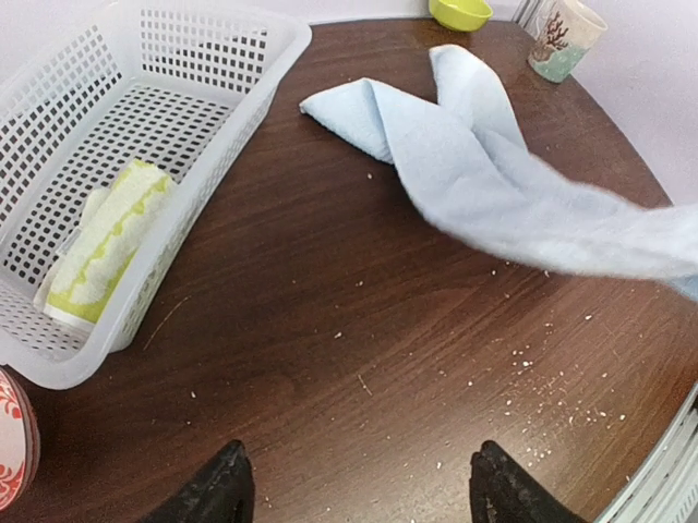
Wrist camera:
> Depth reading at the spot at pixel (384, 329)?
12 inches.
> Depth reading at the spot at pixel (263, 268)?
12 inches.
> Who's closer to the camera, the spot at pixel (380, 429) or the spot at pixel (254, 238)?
The spot at pixel (380, 429).
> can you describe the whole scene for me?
a dark brown wooden table has a pale blue cloth stretched across it toward the right edge, with small crumbs or specks scattered on the surface. on the left there's a white plastic basket holding a folded white and yellow-green cloth, with part of a red and white patterned item below it. a yellow-green bowl and a cup with a coral-like design sit at the far end, and two dark gripper tips show at the bottom.
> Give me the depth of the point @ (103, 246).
8 inches.
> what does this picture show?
it shows a wooden tabletop with a pale blue cloth, a white basket with a folded cloth inside, and a bowl and cup at the far end.
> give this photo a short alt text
a light blue cloth on a dark wooden table beside a white plastic basket, seen from above a robot gripper.
